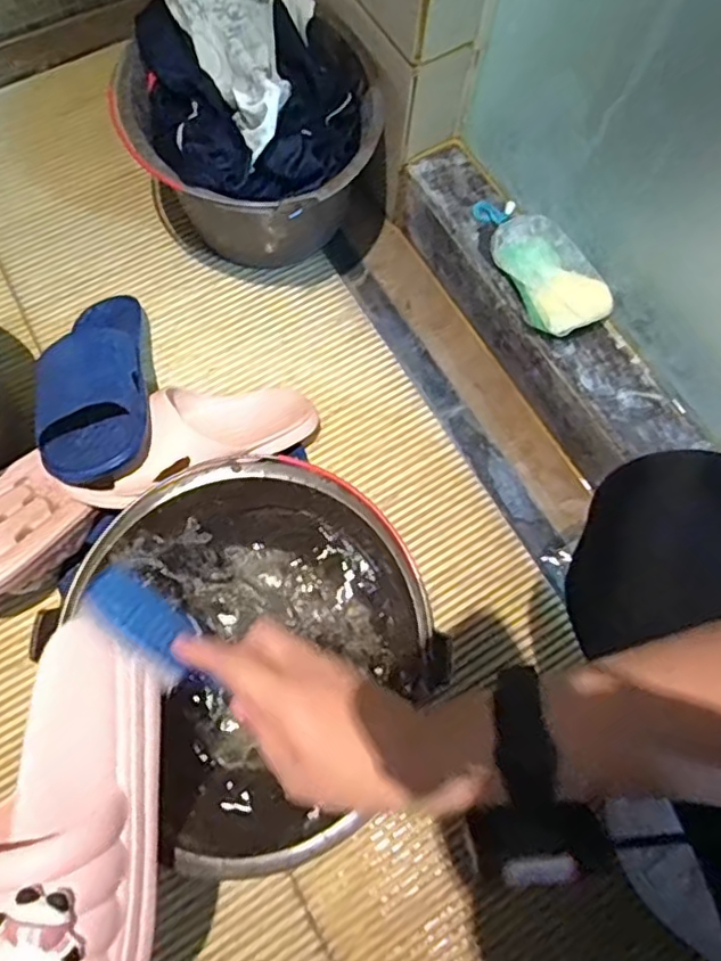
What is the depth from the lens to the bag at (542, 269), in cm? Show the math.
Edges: (484, 200), (566, 337)
True span across the line of sight ≈ 16.3 cm
Span in pixels = √((566 − 484)² + (337 − 200)²) = 160 px
Focal length ≈ 680 px
Distance = focal length × true span ÷ span in pixels = 680 × 16.3 ÷ 160 = 69.3 cm
